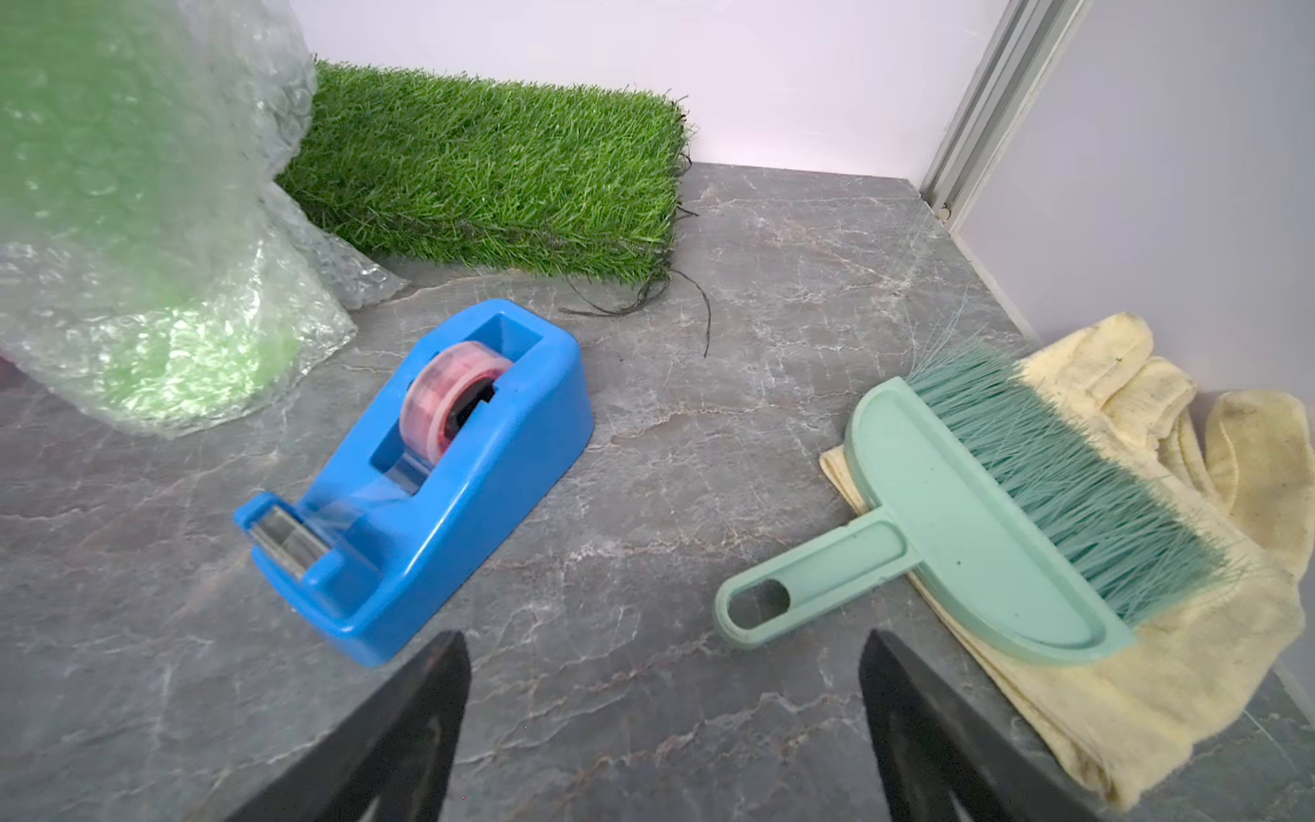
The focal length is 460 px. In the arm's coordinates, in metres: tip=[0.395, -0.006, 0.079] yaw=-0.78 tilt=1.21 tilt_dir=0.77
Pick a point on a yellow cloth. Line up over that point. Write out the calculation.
Yellow cloth: at (1138, 676)
Spot straight below the gripper: (651, 727)
Offset right in the picture ~ 0.159 m
Offset up in the picture ~ 0.014 m
Picture right, in the arm's axes = (cos(yaw), sin(yaw)) = (cos(-0.78), sin(-0.78)) = (0.711, -0.703)
Picture up, in the arm's axes = (-sin(yaw), cos(yaw)) = (0.703, 0.711)
Move = offset right * picture right + offset up * picture up = 0.159 * (0.711, -0.703) + 0.014 * (0.703, 0.711) = (0.123, -0.102) m
Goal = tip + move = (0.395, -0.006) + (0.123, -0.102) = (0.518, -0.108) m
Distance to move = sqrt(0.123**2 + (-0.102)**2) = 0.160 m
Lined up before moving (within 0.02 m)? 0.160 >= 0.02, so no
